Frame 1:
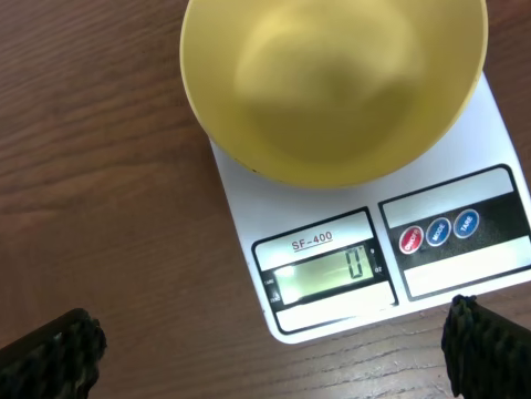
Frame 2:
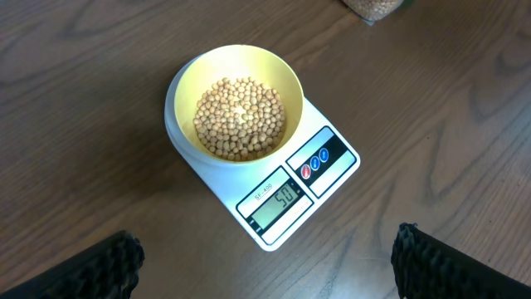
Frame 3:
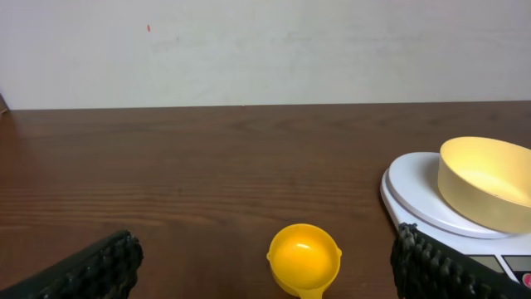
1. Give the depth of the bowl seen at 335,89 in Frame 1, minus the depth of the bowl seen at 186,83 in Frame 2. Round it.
-7 centimeters
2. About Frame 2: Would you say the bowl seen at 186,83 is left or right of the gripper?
left
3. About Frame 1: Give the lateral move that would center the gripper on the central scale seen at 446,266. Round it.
9 centimeters right
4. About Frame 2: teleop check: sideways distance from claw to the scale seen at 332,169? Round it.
7 centimeters right
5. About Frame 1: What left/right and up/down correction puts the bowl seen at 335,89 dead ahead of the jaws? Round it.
3 centimeters right; 4 centimeters up
